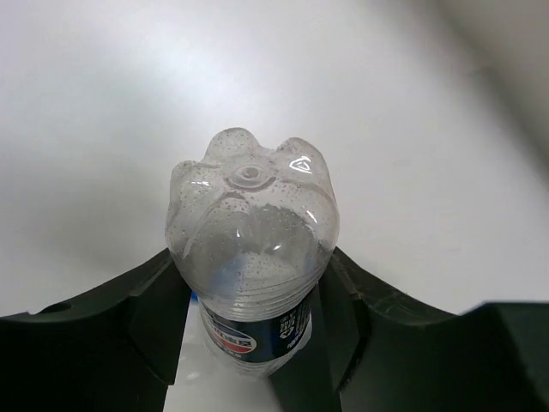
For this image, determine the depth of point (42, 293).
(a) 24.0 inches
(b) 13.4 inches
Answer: b
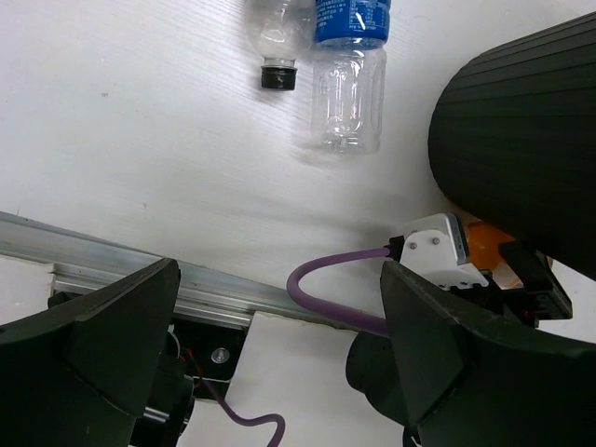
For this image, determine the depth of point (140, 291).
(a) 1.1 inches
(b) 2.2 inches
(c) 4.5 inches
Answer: c
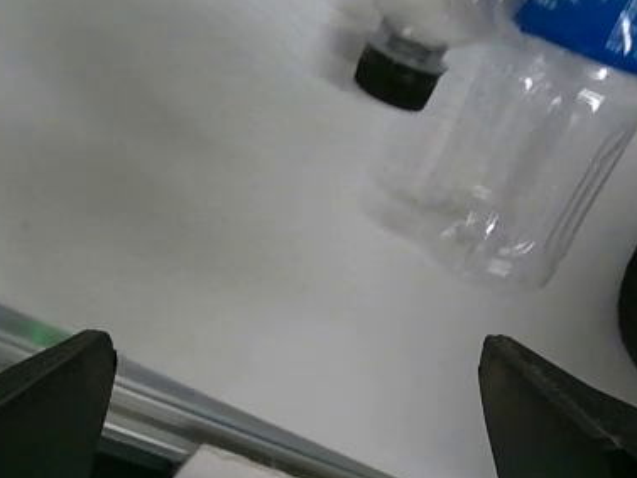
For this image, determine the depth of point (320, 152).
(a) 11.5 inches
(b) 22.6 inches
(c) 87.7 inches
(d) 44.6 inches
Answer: a
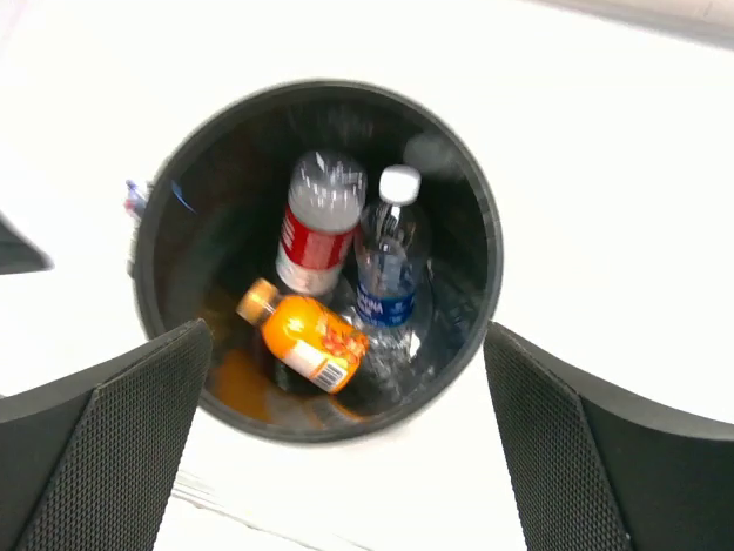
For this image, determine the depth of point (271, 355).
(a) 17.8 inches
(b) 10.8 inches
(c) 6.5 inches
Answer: a
